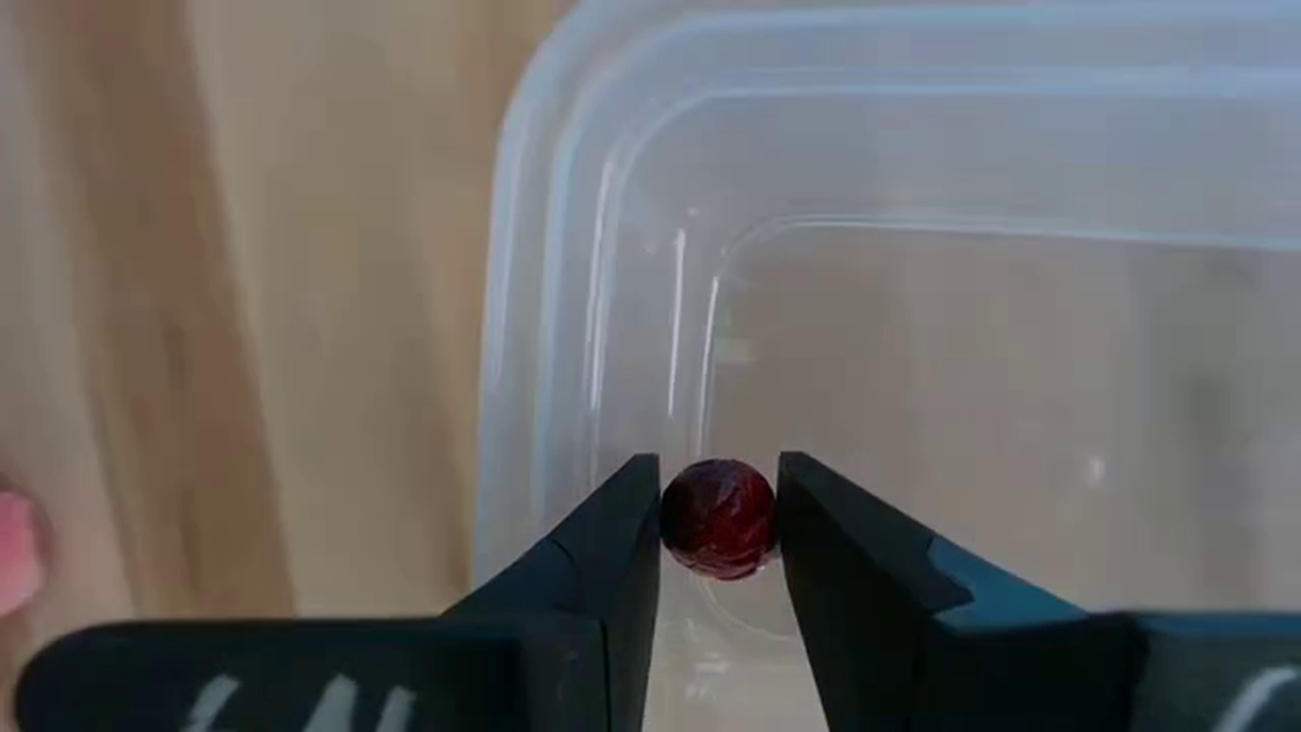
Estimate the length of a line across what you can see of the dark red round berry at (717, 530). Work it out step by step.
Actual span ~ 1.7 cm
Edge pixels: (717, 460), (717, 578)
Apparent span = 578 - 460 = 118 px
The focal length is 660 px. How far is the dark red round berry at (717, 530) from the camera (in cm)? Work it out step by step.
Distance = focal length * actual span / apparent span = 660 * 1.7 / 118 = 9.5 cm
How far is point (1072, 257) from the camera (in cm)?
11.2
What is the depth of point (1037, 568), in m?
0.12
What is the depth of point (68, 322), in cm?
14.2
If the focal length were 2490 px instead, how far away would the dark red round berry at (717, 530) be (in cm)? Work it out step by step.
Distance = focal length * actual span / apparent span = 2490 * 1.7 / 118 = 35.9 cm
